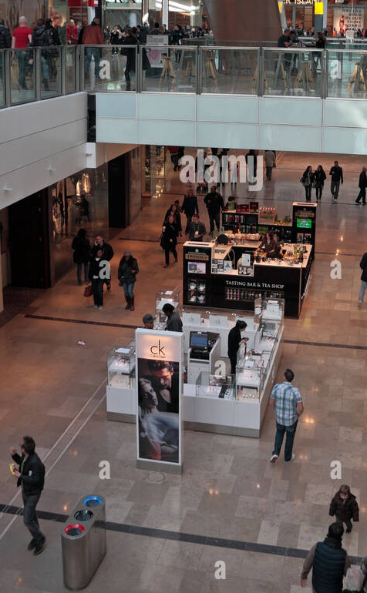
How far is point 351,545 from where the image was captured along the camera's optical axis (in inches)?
360

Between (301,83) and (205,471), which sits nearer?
(205,471)

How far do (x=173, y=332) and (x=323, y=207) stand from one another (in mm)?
16920

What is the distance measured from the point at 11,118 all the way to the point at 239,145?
5237 millimetres

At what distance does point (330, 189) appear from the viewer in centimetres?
2843

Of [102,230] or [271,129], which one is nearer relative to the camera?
[271,129]

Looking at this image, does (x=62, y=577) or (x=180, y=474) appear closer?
(x=62, y=577)

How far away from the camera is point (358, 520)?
9321 millimetres

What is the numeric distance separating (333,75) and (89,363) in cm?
749

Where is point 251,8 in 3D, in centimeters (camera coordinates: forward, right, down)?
(2473, 226, -963)

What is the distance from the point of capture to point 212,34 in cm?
2800

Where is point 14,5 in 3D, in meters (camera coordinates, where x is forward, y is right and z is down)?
(19.40, -4.39, -7.51)

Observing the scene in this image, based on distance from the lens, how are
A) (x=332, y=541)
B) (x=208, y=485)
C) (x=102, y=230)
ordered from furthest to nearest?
(x=102, y=230) > (x=208, y=485) > (x=332, y=541)

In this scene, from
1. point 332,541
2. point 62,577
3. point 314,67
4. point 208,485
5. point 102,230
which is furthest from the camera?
point 102,230

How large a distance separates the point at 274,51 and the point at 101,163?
4.57 m

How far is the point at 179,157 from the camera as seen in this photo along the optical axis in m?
26.3

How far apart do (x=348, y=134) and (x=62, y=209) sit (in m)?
7.13

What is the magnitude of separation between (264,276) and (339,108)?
3936mm

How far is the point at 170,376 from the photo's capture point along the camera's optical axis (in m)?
10.2

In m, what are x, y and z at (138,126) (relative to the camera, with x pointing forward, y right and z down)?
(16.58, -0.99, -3.71)

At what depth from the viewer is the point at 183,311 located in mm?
15573

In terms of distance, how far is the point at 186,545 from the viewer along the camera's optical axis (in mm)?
9127

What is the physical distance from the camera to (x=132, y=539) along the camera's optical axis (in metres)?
9.27
